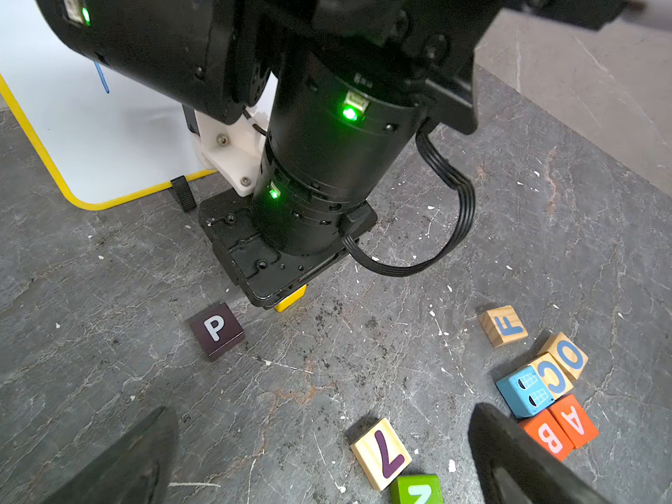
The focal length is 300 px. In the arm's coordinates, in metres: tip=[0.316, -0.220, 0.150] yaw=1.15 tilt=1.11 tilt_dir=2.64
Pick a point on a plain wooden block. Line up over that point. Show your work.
Plain wooden block: at (505, 329)
Spot straight below the gripper: (292, 462)
Gap right in the picture: about 0.186 m
Gap up in the picture: about 0.095 m
Picture right, in the arm's axes = (cos(yaw), sin(yaw)) = (cos(1.15), sin(1.15)) = (0.408, 0.913)
Picture up, in the arm's axes = (-sin(yaw), cos(yaw)) = (-0.913, 0.408)
Move = gap right * picture right + gap up * picture up = 0.186 * (0.408, 0.913) + 0.095 * (-0.913, 0.408) = (-0.011, 0.209) m
New position = tip + move = (0.316, -0.220) + (-0.011, 0.209) = (0.305, -0.011) m
Length of the move = sqrt((-0.011)^2 + 0.209^2) = 0.209 m
Already lined up (within 0.02 m)? 0.209 >= 0.02, so no
